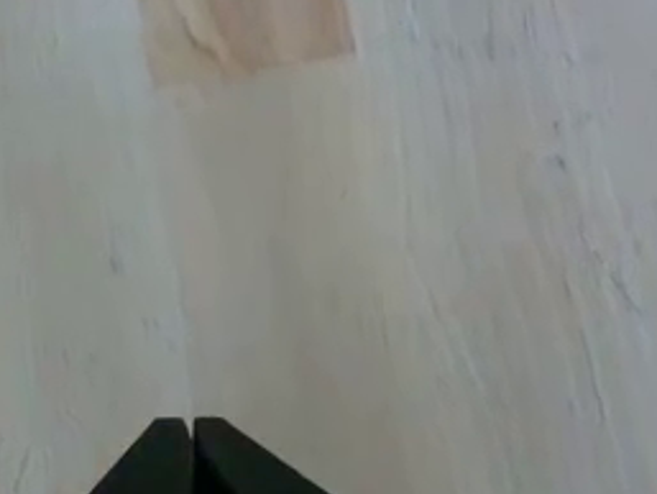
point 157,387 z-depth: 15.9 cm
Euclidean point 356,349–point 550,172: 5.3 cm
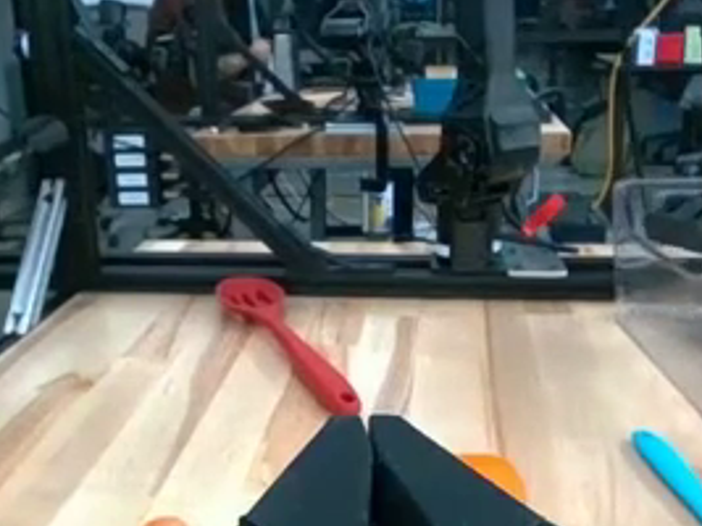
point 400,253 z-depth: 81.2 cm
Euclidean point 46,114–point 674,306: 53.3 cm
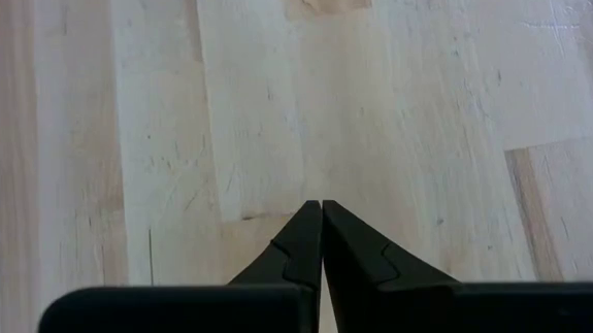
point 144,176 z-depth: 16.0 cm
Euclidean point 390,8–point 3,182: 21.1 cm
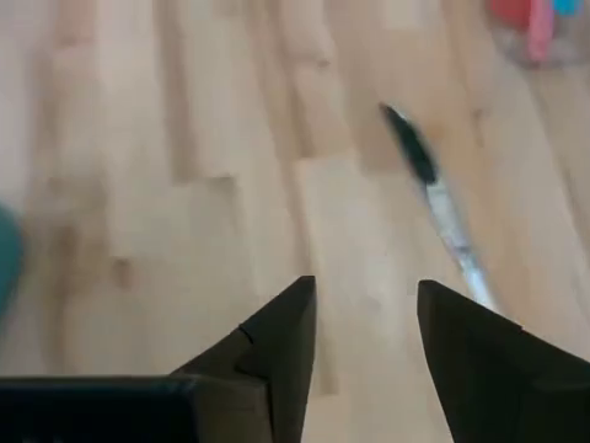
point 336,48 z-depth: 30.0 cm
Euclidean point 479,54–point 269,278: 22.6 cm
